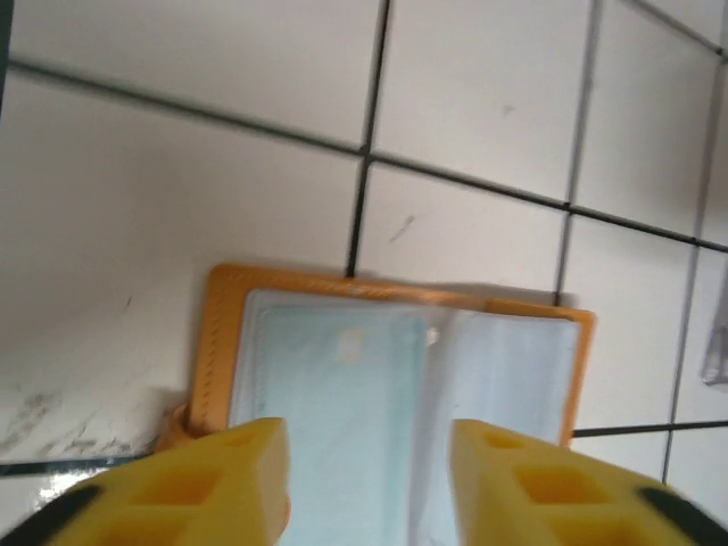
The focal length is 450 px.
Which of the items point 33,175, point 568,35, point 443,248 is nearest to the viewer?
point 33,175

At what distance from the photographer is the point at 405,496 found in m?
0.157

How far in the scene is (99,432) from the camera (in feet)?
0.397

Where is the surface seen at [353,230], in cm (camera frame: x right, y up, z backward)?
(-0.3, 1.5, -15.0)

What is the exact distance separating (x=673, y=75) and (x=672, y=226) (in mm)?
74

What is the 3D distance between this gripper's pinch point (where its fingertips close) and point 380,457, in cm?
6.5

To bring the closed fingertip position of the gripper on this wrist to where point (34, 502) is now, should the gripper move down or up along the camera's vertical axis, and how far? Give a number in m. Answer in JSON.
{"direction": "down", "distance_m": 0.025}

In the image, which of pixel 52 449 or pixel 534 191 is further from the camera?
pixel 534 191

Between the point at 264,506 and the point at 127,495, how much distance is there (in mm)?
24

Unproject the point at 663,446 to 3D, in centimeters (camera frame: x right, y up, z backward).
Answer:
(16.1, -9.1, -23.7)

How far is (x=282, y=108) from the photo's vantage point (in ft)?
0.449

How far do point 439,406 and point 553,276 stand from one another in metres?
0.078

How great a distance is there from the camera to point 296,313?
138 millimetres

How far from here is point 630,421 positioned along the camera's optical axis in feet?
0.732

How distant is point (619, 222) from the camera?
8.25 inches

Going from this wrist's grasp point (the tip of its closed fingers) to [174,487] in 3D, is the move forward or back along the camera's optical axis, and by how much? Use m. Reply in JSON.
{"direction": "back", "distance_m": 0.021}

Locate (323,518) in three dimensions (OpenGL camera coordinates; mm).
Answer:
(-12, -79, -145)

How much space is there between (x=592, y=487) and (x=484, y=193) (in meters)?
0.125

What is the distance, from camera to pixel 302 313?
0.139 metres

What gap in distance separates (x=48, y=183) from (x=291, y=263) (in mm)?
67

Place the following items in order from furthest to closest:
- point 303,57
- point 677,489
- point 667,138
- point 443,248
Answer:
point 677,489
point 667,138
point 443,248
point 303,57

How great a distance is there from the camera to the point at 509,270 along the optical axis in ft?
0.595

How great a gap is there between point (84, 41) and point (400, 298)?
0.117 metres

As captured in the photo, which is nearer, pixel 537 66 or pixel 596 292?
pixel 537 66

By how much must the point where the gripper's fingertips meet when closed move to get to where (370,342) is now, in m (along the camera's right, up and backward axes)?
(0.001, 0.012, -0.055)

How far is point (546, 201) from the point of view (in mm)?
188
